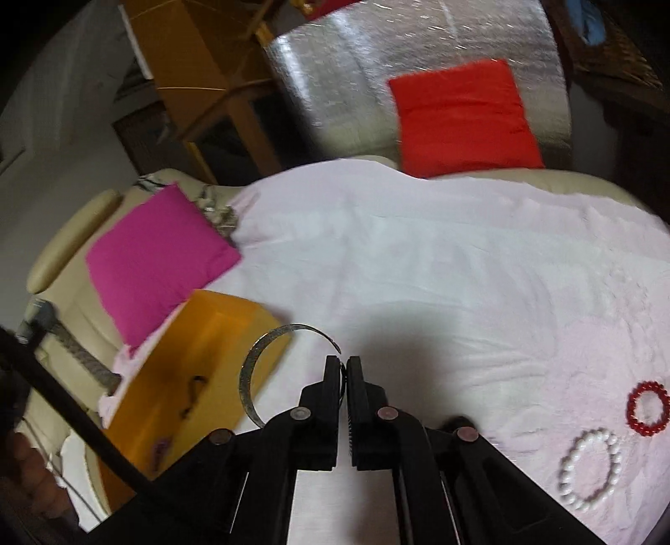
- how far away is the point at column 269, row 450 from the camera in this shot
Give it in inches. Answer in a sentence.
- The distance from the camera to the point at column 269, row 450 is 2.6 in.
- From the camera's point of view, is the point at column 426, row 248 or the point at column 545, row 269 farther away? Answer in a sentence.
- Comparing the point at column 545, row 269 with the point at column 426, row 248, the object at greater depth is the point at column 426, row 248.
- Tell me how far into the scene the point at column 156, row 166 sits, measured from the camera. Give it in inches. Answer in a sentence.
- In this image, the depth of the point at column 156, row 166 is roughly 119.4 in.
